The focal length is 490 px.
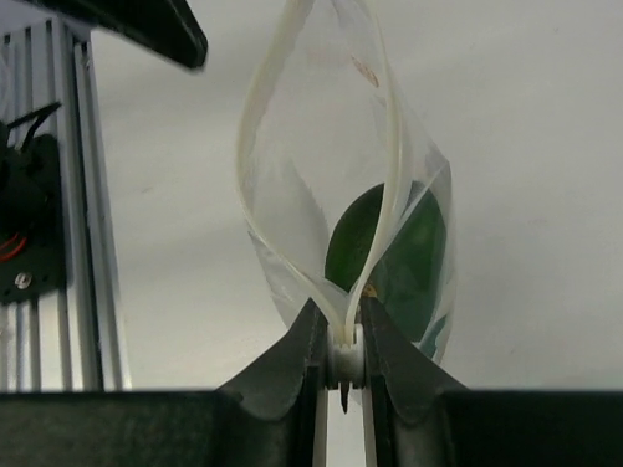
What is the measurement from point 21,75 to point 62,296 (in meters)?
0.336

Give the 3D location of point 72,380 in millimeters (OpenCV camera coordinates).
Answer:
(-214, 133, 451)

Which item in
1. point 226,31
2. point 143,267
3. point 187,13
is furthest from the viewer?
point 226,31

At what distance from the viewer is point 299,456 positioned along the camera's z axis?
0.059 metres

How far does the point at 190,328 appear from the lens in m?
0.450

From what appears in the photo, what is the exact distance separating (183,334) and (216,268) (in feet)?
0.221

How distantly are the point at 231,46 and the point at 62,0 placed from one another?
46.4 cm

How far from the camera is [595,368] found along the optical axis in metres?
0.360

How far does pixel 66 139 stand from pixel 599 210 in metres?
0.571

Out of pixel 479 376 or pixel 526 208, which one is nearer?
pixel 479 376

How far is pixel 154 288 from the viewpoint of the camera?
477 mm

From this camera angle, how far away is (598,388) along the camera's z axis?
1.163 feet

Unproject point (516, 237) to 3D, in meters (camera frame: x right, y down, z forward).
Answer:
(0.183, 0.004, 0.422)

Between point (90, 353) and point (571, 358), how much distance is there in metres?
0.419

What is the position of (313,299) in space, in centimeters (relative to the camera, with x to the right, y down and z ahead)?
(0.1, 1.8, 13.5)

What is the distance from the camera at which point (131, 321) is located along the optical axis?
0.466 meters

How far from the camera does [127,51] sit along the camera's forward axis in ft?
2.092

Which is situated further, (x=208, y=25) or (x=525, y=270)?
(x=208, y=25)

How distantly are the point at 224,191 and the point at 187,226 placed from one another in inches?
2.02

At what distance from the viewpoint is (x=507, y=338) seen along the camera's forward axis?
385 mm

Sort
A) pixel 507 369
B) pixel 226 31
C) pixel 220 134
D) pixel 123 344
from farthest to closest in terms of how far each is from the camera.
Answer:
pixel 226 31 → pixel 220 134 → pixel 123 344 → pixel 507 369

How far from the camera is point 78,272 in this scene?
499 millimetres

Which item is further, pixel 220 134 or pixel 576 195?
pixel 220 134
